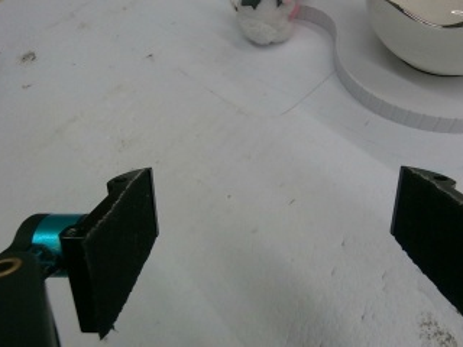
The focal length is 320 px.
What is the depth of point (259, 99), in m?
0.271
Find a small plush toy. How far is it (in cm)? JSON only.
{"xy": [265, 16], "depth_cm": 27.8}
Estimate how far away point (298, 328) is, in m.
0.173
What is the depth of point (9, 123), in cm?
30.0
